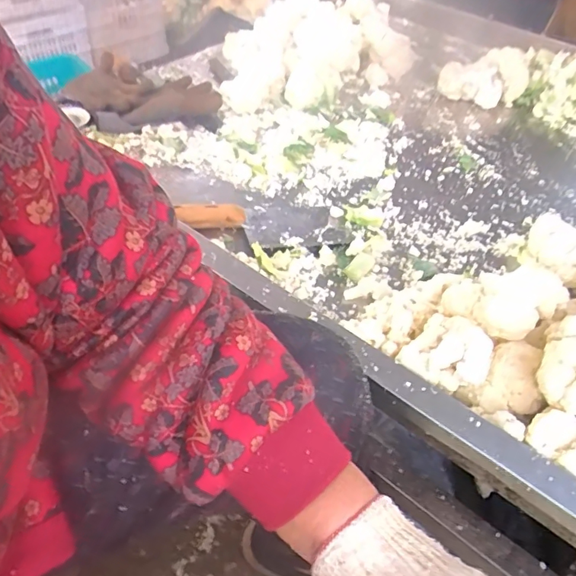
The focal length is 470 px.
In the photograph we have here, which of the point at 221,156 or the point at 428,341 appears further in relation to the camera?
the point at 221,156

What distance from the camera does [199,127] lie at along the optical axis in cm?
79.5

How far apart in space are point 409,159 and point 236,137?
0.968 ft

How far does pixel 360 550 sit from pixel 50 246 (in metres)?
0.218

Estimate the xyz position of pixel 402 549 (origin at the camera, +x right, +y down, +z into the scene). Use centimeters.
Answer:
(5.9, 13.4, 24.3)

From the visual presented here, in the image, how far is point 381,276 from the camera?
602 mm

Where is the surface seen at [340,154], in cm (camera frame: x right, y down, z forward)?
(8.6, -21.7, 77.1)

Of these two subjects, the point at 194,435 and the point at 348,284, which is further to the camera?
the point at 348,284

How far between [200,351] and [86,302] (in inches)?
2.81

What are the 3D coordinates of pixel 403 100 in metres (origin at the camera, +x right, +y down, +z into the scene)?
(0.233, -0.378, 0.953)

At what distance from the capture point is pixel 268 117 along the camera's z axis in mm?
857

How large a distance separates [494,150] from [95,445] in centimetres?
83.2

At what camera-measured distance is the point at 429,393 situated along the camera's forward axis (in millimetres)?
417

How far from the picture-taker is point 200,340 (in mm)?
289

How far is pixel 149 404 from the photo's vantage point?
0.283 m

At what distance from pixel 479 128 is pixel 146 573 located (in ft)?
3.155

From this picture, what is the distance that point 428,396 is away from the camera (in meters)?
0.416

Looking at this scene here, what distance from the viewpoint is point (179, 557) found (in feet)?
2.344

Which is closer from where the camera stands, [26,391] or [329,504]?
[26,391]

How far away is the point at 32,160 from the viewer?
19.4 cm

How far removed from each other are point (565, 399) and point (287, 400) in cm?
27.0

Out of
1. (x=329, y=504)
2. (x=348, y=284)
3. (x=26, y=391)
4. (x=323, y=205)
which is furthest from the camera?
(x=323, y=205)

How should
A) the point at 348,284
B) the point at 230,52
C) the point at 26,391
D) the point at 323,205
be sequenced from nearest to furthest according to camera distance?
the point at 26,391, the point at 348,284, the point at 323,205, the point at 230,52
